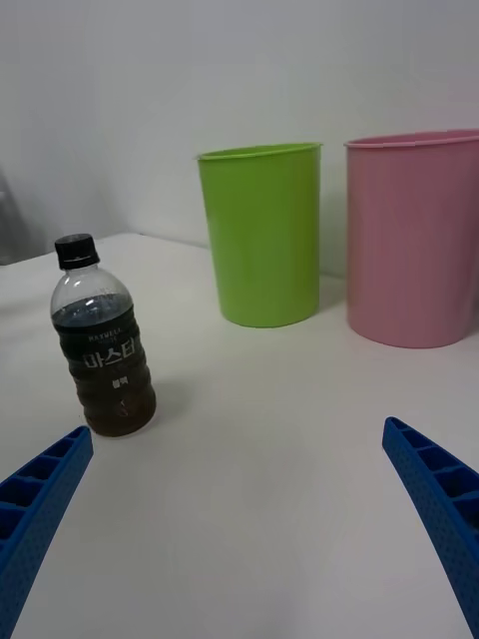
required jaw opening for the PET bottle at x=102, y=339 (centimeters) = 7
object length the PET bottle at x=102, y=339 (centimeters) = 19
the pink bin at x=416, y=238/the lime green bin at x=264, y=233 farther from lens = lime green bin
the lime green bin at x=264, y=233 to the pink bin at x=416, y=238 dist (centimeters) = 17
